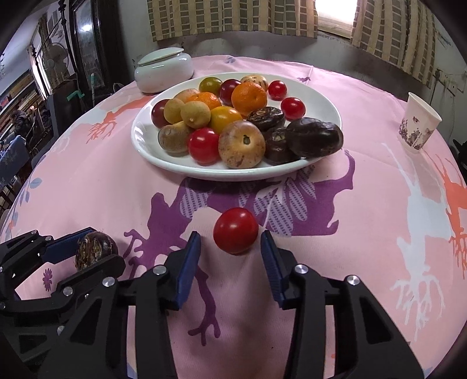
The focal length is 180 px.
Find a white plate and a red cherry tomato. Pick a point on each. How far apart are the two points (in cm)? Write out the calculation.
White plate: at (320, 108), depth: about 19.8 cm
Red cherry tomato: at (235, 229), depth: about 10.8 cm
Gap across the image: about 17.5 cm
Depth gap = 19.8 - 10.8 = 9.0 cm
Distance = sqrt(gap across the image^2 + depth gap^2) = sqrt(17.5^2 + 9.0^2) = 19.7 cm
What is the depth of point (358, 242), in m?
0.114
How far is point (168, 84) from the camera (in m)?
0.310
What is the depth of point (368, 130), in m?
0.200
